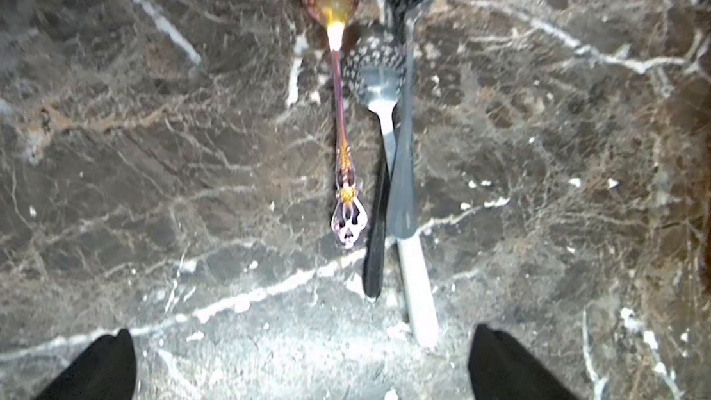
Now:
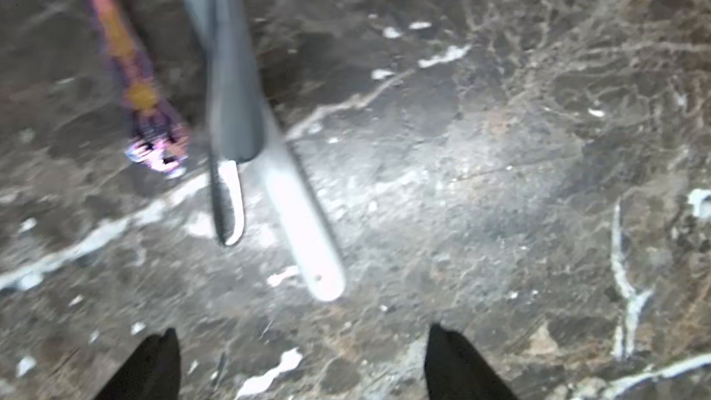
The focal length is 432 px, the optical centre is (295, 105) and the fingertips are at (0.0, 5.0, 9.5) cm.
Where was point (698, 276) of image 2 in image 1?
[631, 371]
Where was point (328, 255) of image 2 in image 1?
[430, 314]
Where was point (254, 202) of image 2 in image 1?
[387, 273]
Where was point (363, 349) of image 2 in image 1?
[437, 397]
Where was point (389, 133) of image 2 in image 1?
[465, 242]
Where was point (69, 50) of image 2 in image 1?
[310, 162]
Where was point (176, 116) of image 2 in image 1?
[360, 209]
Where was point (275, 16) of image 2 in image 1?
[417, 164]
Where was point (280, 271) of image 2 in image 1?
[394, 325]
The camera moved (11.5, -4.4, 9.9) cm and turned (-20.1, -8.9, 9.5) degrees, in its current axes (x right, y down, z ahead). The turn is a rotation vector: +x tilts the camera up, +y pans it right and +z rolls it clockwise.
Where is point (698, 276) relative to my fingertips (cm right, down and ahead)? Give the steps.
Same point in image 1: (631, 371)
Lens distortion: small, but non-square pixels can throw off triangulation
Depth by eye: about 17.6 cm
Right of the camera: about 16.5 cm
Down from the camera: about 6.5 cm
From the fingertips = (right, down, depth) - fingertips = (16.5, 6.5, 17.6) - (0.0, 5.0, 9.5) = (16.5, 1.5, 8.1) cm
Is that point where the fingertips would close? no
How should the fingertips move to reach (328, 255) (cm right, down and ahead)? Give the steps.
Same point in image 1: (430, 314)
Lens distortion: small
Without the rotation = (430, 314) rotated by (20.1, 8.9, -9.5) degrees = (512, 127)
Disparity in x = 512 - 328 = 184 px
Pixels from centre = 512 - 295 = 217 px
Depth = (focal length * move right - pixels from centre * move ahead) / disparity = (432 * 11.5 - 217 * 9.9) / 184 = (4968 - 2148.3) / 184 = 2819.7 / 184 = 15.3 cm
Right of the camera: about 1.2 cm
Down from the camera: about 5.0 cm
From the fingertips = (right, down, depth) - fingertips = (1.2, 5.0, 15.3) - (0.0, 5.0, 9.5) = (1.2, 0.0, 5.8) cm
Is that point where the fingertips would close? no
